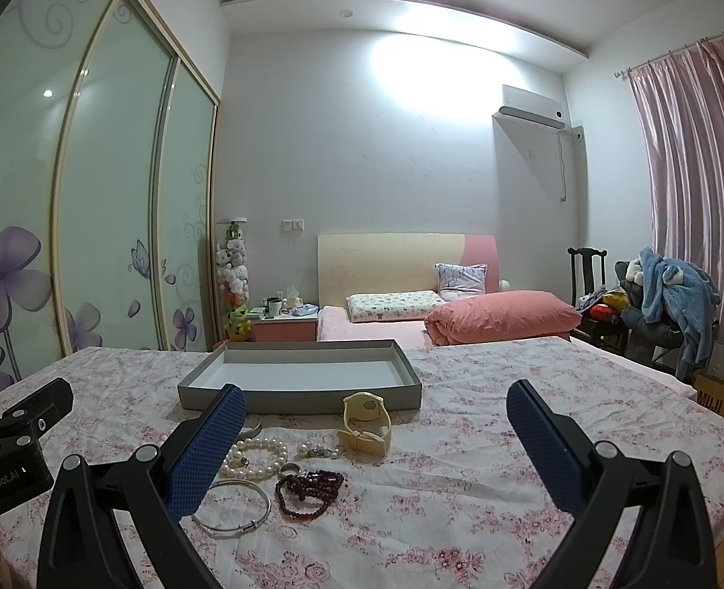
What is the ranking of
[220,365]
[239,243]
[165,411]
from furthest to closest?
[239,243] → [220,365] → [165,411]

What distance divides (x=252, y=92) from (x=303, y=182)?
99.6cm

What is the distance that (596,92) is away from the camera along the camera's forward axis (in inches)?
77.88

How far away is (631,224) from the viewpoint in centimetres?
192.7

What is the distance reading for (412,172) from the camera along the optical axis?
240.5cm

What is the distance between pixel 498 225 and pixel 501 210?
14.3 centimetres

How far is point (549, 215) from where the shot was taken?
257.3 cm

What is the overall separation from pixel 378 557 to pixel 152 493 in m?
0.185

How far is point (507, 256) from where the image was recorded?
2563 millimetres

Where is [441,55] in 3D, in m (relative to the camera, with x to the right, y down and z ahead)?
(0.725, -2.265, 2.283)

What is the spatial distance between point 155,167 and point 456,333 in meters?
1.793

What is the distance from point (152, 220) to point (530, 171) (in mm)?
3041

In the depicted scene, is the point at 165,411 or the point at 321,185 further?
the point at 321,185

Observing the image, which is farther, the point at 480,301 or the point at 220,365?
the point at 480,301

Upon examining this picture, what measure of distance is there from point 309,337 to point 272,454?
1860mm

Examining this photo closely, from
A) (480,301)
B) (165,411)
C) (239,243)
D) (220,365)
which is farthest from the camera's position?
(239,243)

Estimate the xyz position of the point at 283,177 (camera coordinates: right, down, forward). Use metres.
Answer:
(-0.627, -0.914, 2.311)

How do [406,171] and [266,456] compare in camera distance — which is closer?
[266,456]

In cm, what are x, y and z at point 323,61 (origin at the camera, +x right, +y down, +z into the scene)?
(-36.5, -204.1, 220.0)

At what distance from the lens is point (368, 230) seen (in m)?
2.427

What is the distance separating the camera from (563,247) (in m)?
2.620

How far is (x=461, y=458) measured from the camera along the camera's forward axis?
10.70 inches

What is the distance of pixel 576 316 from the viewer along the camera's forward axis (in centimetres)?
125.4
